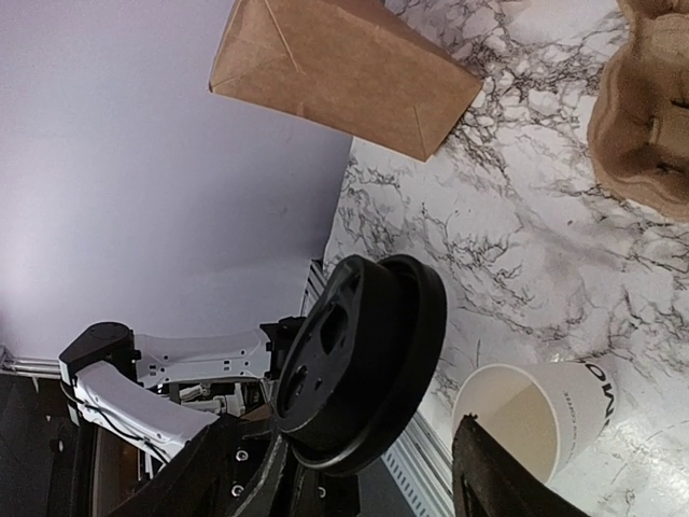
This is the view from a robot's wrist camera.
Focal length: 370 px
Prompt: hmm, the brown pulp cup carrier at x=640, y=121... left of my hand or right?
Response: right

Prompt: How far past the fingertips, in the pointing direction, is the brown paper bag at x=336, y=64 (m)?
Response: 0.293m

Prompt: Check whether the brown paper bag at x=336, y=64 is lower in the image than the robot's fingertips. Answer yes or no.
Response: no

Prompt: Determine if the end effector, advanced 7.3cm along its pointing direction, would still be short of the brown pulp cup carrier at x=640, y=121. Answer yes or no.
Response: yes

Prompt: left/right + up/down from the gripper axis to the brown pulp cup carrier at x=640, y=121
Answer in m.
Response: right 0.203m, up 0.090m

